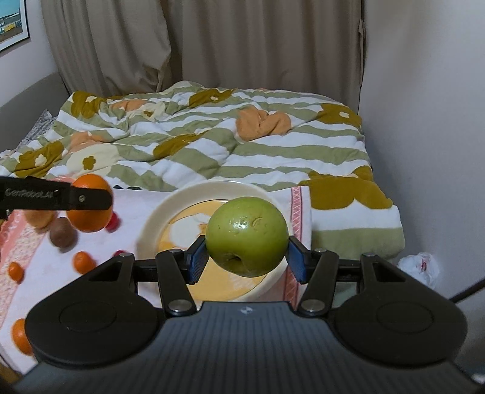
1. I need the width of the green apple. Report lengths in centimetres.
4.7 cm
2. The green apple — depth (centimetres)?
11.5 cm
